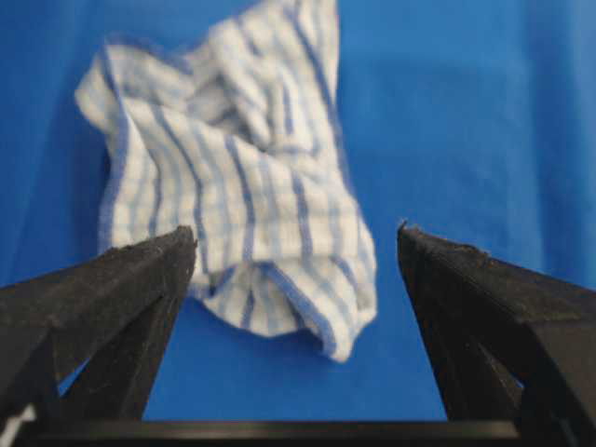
Q1. Guess how far pixel 527,124 is from the lens. (in centimeters) Digits only.
A1. 35.7

Q2. What's the camera-distance offset of pixel 224,358 beyond pixel 143,335, in centimeters? Digits only.
A2. 17.2

Q3. Please report the distance between the lens and pixel 138,13. (in centimeters) Digits only.
A3. 39.3

Q4. Looking at this photo, what's the depth of pixel 259,413, in centimeters? Digits only.
A4. 29.9

Q5. Estimate how far from the lens pixel 544,421 is. (in centimeters) Digits only.
A5. 8.4

Q6. What is the direct line distance between pixel 224,358 and pixel 527,124, in centimeters? Digits only.
A6. 22.6

Q7. Is pixel 400,295 less than 50 cm out from the lens?
A7. yes

